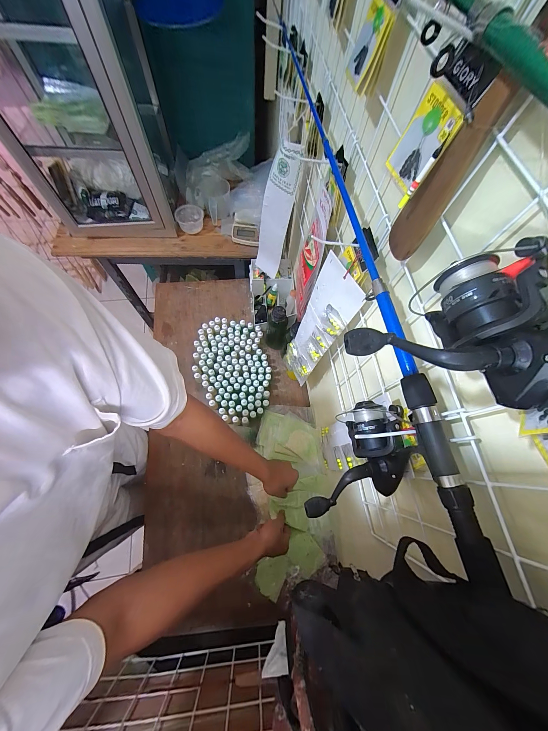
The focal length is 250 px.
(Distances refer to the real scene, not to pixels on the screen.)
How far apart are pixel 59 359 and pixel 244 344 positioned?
601 mm

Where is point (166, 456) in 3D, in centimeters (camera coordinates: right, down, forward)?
(-30.9, 26.0, 72.0)

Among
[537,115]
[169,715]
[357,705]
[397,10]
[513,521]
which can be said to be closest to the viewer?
[357,705]

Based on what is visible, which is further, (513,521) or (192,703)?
(192,703)

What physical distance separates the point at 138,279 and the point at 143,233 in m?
0.92

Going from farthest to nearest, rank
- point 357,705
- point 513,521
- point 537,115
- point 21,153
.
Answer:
point 21,153, point 513,521, point 537,115, point 357,705

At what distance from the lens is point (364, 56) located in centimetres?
26.7

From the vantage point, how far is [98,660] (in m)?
0.28

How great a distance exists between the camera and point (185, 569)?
42.4 centimetres

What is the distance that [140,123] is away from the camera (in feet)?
2.41

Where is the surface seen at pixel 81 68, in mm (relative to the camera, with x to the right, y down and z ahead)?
(-479, -736, 623)

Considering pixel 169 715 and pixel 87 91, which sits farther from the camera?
pixel 87 91

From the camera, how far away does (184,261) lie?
3.069 ft

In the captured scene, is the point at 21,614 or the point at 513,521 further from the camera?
the point at 21,614

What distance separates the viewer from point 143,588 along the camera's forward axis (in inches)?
14.83

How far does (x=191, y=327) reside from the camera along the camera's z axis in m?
0.84

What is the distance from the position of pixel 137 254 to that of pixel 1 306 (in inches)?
31.74

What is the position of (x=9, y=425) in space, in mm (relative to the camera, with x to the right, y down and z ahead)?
(-224, 51, 212)

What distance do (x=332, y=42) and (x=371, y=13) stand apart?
14.8 centimetres

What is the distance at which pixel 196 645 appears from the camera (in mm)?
597

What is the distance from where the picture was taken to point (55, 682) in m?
0.24

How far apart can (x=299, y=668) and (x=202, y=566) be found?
231 millimetres

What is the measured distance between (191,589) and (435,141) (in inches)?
25.20
